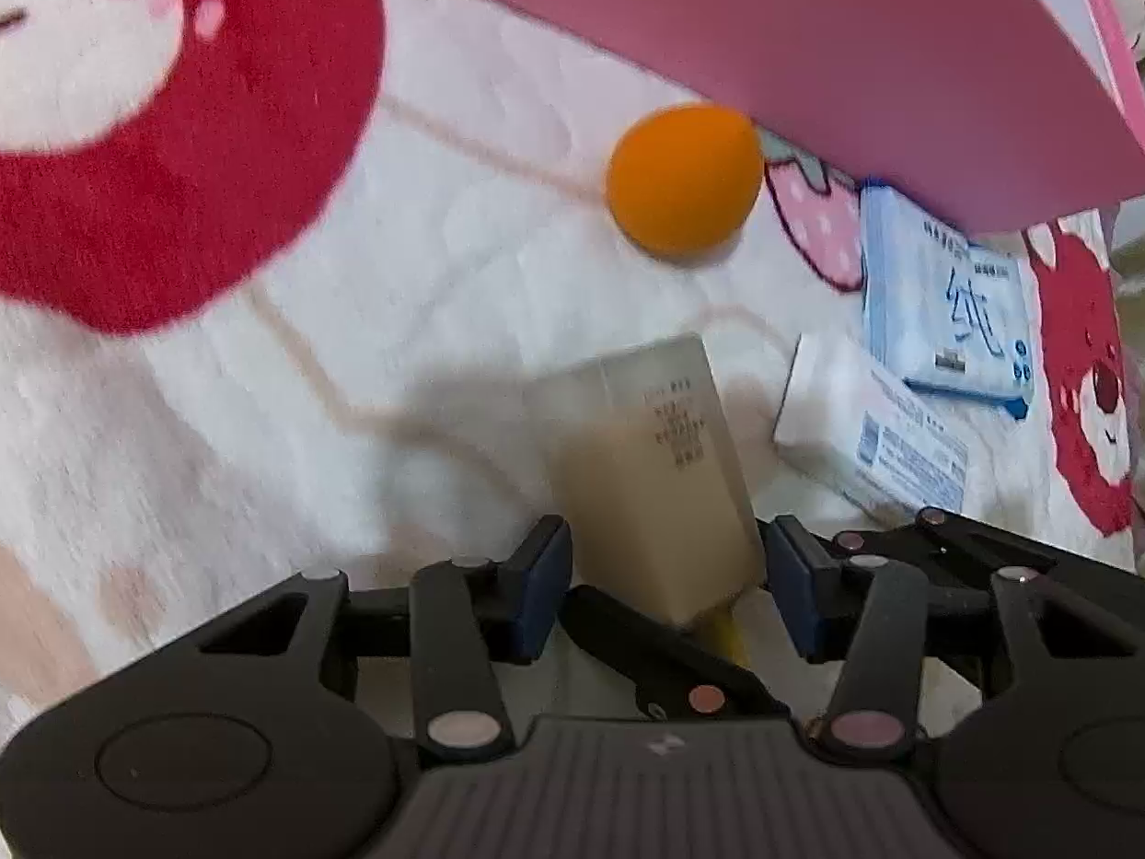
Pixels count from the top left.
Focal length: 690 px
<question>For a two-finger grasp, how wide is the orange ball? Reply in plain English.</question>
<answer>I'd put it at 4.1 cm.</answer>
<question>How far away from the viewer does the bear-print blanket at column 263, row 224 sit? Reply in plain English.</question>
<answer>It's about 12.6 cm away.</answer>
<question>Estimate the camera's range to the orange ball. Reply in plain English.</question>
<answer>16.2 cm or so.</answer>
